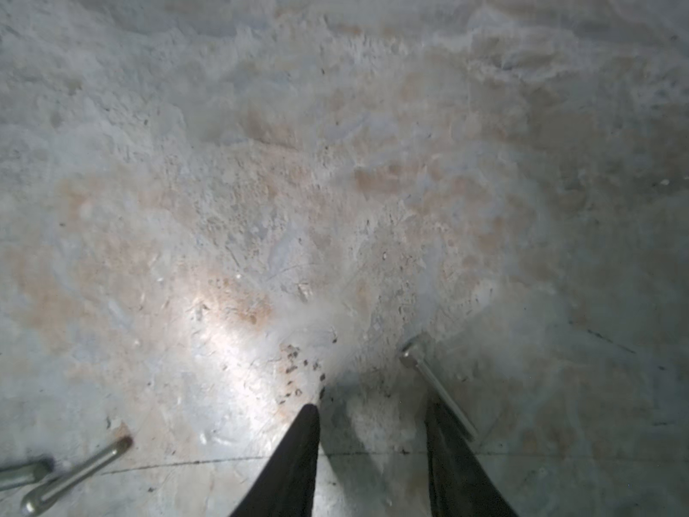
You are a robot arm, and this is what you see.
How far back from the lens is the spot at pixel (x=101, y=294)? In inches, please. 4.4 in
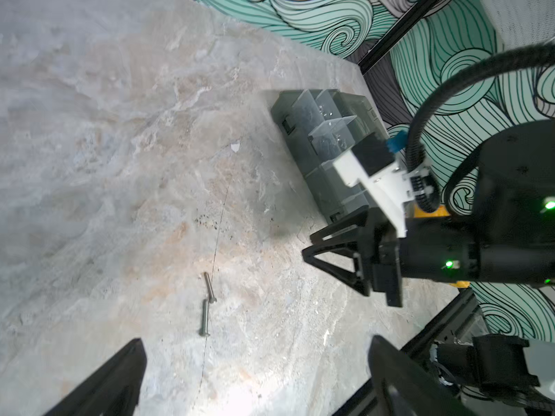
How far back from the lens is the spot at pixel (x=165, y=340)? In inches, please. 9.5 in
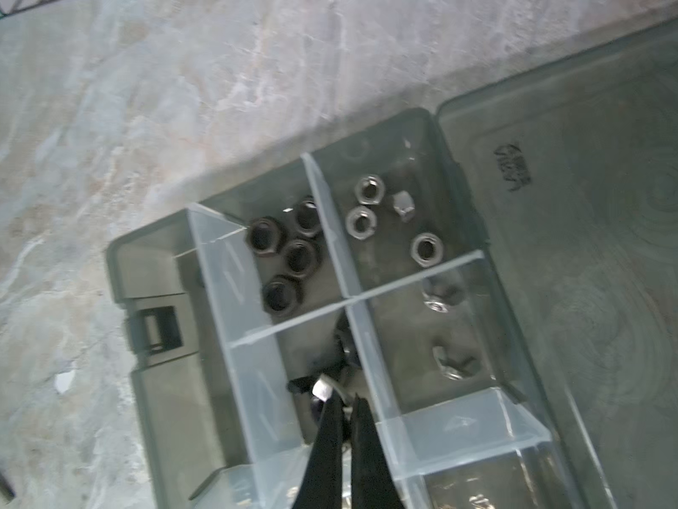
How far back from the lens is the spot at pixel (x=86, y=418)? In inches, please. 8.4 in
